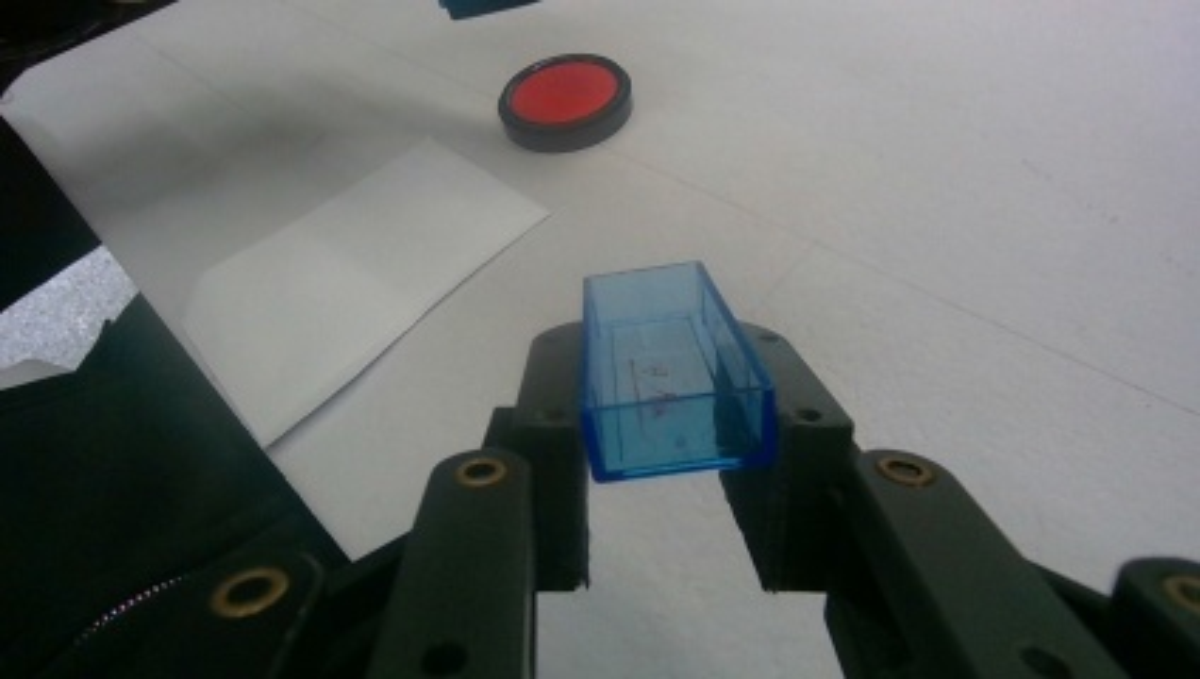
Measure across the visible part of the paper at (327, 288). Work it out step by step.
True span ≈ 14.8 cm
Edge pixels: (214, 376), (481, 170)
Span in pixels = √((481 − 214)² + (376 − 170)²) = 337 px
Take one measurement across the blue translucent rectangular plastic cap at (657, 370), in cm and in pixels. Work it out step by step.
True span ≈ 2.5 cm
Edge pixels: (583, 378), (760, 361)
Span in pixels = √((760 − 583)² + (378 − 361)²) = 178 px
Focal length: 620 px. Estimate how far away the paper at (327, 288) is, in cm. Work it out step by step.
Depth = focal length × true span / span in pixels = 620 × 14.8 / 337 = 27.2 cm
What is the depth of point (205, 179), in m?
0.33
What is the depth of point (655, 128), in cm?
30.2
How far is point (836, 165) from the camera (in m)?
0.27
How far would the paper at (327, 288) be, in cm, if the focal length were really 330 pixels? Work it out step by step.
Depth = focal length × true span / span in pixels = 330 × 14.8 / 337 = 14.5 cm
